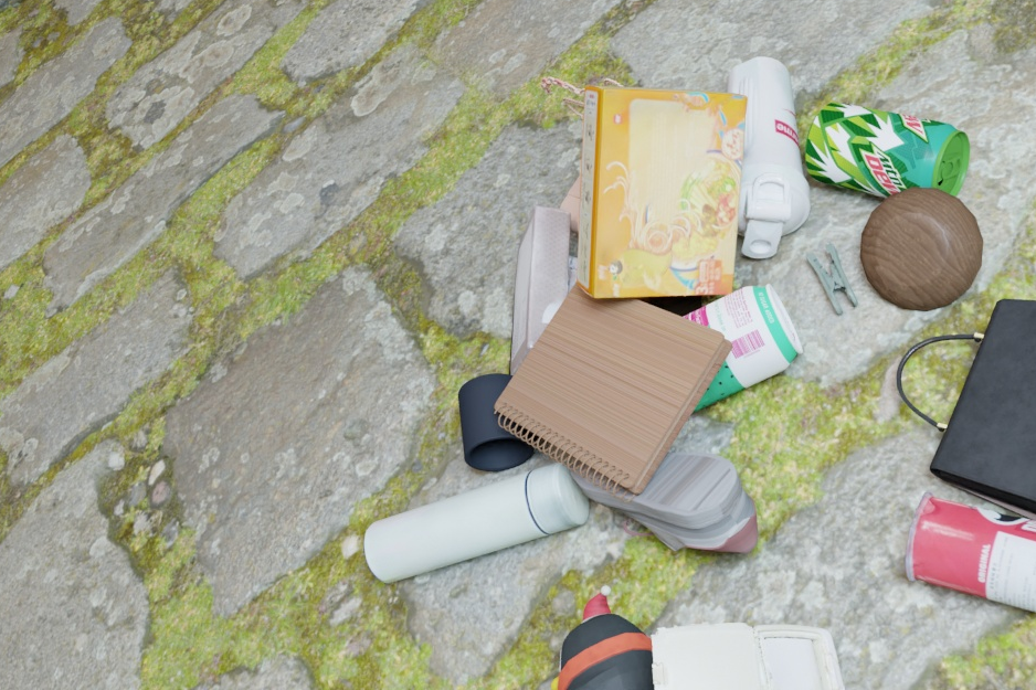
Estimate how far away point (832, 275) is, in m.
0.988
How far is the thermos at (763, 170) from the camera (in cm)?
107.3
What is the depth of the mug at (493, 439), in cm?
106.2
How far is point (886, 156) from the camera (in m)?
0.965
